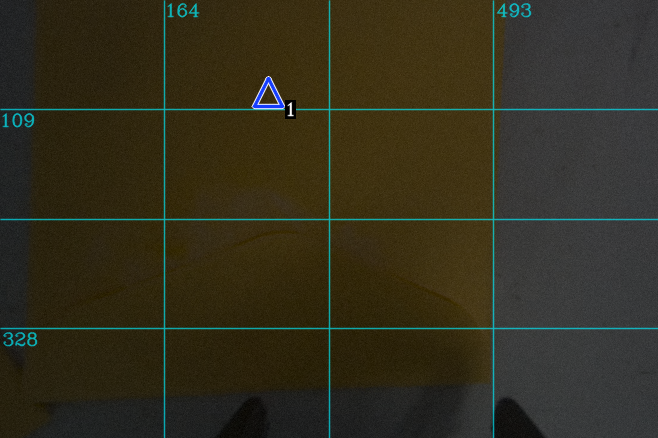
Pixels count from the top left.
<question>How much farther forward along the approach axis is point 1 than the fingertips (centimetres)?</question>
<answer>3.5 cm</answer>
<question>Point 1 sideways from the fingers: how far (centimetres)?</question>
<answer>2.8 cm to the left</answer>
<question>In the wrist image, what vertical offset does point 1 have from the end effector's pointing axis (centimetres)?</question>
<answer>6.5 cm up</answer>
